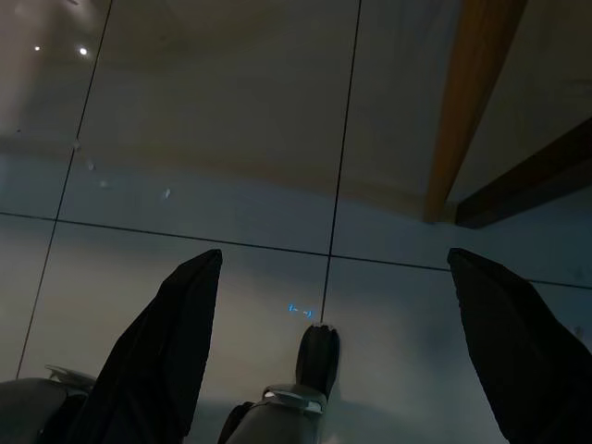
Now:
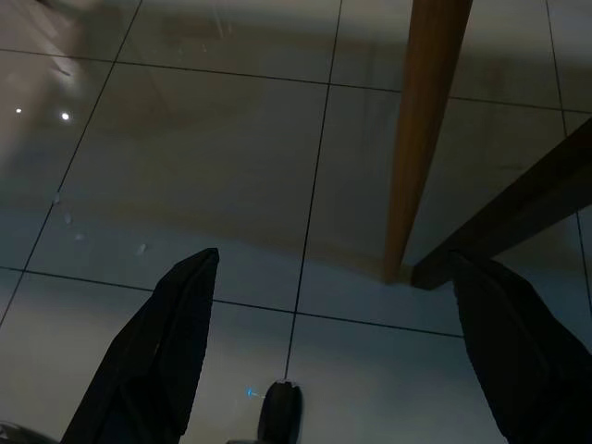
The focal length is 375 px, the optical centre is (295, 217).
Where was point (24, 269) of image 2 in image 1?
[56, 218]
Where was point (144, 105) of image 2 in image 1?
[154, 34]
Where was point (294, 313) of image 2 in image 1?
[329, 256]
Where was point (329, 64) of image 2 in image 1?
out of view
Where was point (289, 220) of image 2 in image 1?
[319, 157]
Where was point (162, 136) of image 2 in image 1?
[177, 69]
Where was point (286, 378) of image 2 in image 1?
[322, 322]
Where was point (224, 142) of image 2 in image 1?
[244, 72]
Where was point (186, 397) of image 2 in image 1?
on the gripper
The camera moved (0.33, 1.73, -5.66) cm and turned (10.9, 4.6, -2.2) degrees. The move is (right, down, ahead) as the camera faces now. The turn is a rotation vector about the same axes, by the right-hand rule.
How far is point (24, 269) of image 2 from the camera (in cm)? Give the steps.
Match in image 1: (56, 218)
Lens distortion: small
With the camera's turn undone = (56, 218) rotated by (-10.9, -4.6, 2.2) degrees = (5, 282)
Shift in x = 5 - 24 = -19 px
Pixels from centre = 5 - 295 = -290 px
Depth = (focal length * move right - pixels from centre * move ahead) / shift = (375 * 0.33 - (-290) * (-5.66)) / (-19) = (123.75 - 1641.4) / (-19) = -1517.65 / (-19) = 79.9 cm
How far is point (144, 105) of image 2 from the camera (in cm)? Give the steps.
Match in image 1: (154, 34)
Lens distortion: small
With the camera's turn undone = (154, 34) rotated by (-10.9, -4.6, 2.2) degrees = (136, 106)
Shift in x = 136 - 144 = -8 px, too small to triangulate
Depth by eye ~ 91.2 cm
